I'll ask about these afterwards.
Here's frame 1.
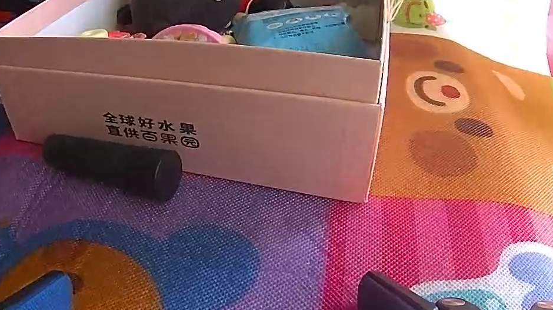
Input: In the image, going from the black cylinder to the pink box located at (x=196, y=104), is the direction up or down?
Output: up
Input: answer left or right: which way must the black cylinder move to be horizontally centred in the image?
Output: right
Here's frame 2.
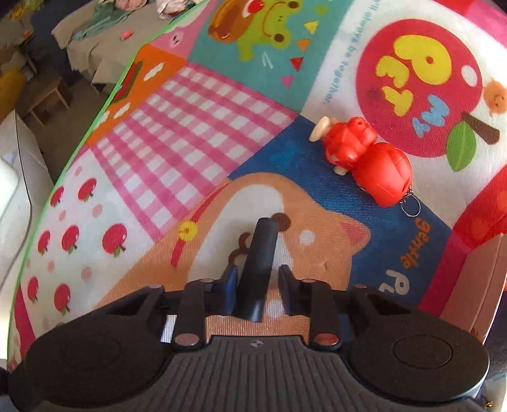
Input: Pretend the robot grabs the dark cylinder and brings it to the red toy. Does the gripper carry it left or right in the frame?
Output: right
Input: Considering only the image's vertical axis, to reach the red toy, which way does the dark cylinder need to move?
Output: up
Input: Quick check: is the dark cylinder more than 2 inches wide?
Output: No.
